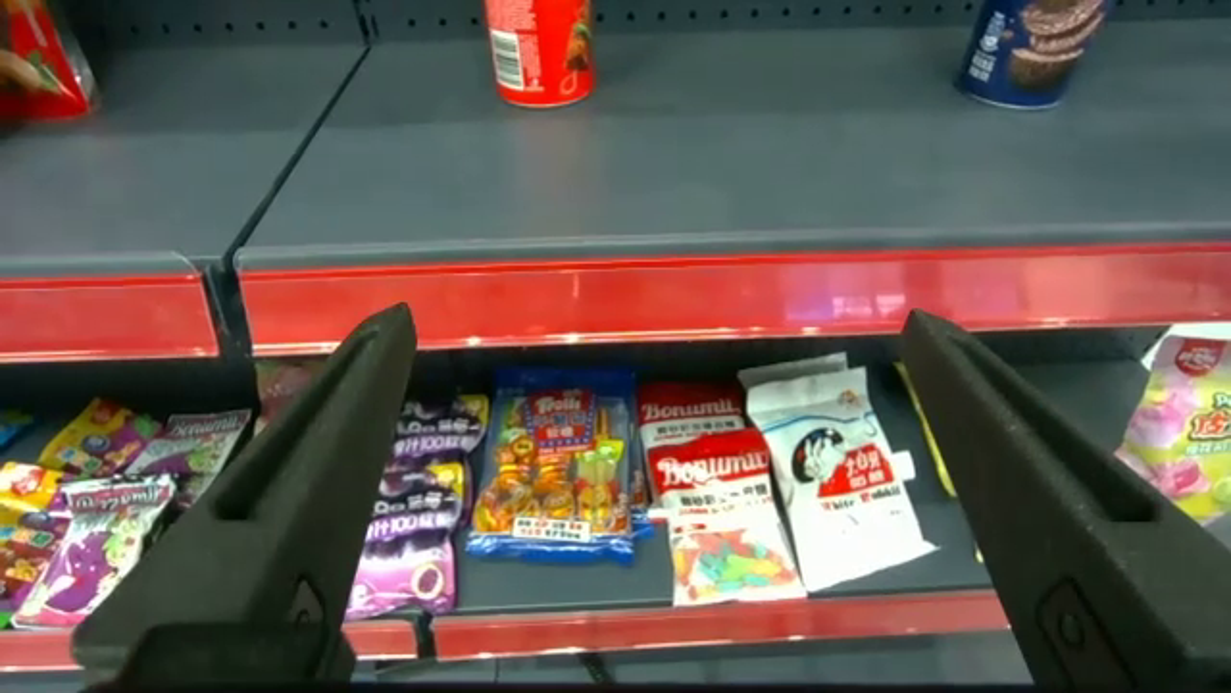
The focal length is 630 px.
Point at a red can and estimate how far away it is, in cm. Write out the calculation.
Location: (535, 85)
Edges: (493, 53), (591, 53)
Size in the image = 591 - 493 = 98 px
Physical size ~ 6.2 cm
Depth = focal length * physical size / size in the image = 630 * 6.2 / 98 = 39.9 cm
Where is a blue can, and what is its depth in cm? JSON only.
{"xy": [1031, 37], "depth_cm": 37.1}
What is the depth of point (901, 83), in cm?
42.6
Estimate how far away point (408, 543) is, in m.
0.62
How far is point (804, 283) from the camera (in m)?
0.30
